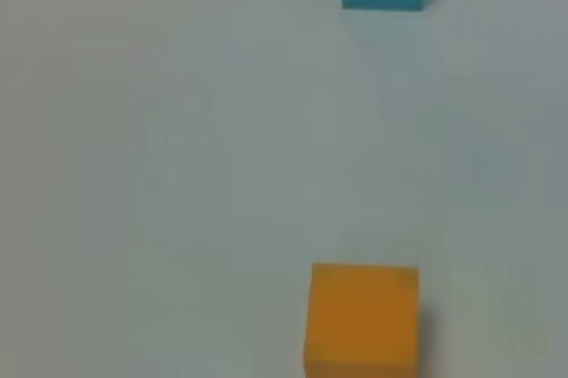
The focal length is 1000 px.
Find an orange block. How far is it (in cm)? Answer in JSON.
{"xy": [362, 330], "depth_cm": 35.7}
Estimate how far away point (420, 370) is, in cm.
39.1
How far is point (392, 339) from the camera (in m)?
0.36
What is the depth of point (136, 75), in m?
0.49
